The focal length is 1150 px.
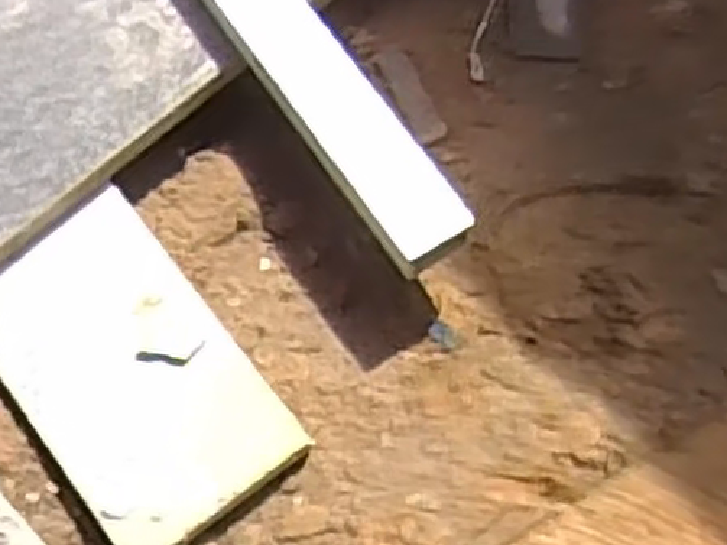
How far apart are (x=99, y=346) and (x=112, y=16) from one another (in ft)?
0.590

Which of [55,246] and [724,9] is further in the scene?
[724,9]

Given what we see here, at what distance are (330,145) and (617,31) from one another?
19.8 cm

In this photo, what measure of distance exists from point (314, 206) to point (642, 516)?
232 mm

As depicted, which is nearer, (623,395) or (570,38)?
(623,395)

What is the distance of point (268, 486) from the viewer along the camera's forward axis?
0.565m

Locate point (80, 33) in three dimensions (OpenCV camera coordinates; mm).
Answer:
(-151, -128, 618)

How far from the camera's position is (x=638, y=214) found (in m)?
0.631

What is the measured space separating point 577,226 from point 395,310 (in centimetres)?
11.7

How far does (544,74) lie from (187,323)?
24.9 centimetres

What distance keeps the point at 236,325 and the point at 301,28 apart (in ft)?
0.519

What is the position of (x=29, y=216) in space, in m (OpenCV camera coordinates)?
(-0.168, -0.028, 0.583)

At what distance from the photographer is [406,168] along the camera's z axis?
0.566 metres

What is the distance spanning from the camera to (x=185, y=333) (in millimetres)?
576

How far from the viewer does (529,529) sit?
56.0 cm

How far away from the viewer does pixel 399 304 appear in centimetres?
59.5

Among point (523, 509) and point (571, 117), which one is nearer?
point (523, 509)

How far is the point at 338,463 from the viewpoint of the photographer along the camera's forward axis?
1.878ft

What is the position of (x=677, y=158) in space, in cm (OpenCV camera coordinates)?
(17.5, -6.4, 63.6)

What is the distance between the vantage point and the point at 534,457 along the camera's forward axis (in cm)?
56.8

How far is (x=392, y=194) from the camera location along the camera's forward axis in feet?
1.846
